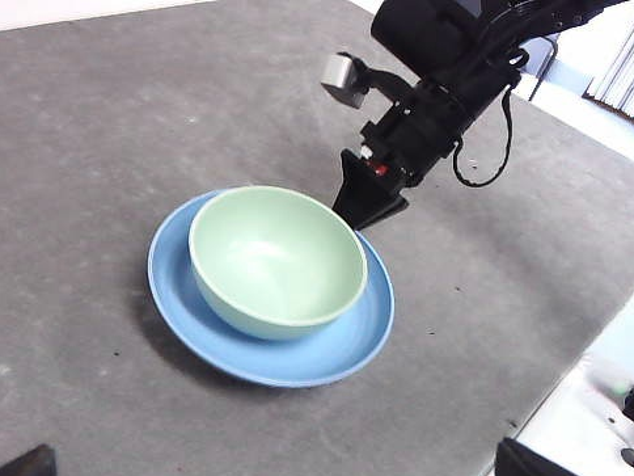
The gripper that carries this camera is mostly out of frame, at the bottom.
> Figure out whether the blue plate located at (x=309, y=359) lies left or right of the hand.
Right
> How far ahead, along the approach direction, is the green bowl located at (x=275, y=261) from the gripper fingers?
410 mm
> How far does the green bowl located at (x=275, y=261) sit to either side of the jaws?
Left 4 mm
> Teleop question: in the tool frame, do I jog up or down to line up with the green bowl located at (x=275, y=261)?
Down
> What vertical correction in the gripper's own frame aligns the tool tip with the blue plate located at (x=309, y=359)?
Down 132 mm
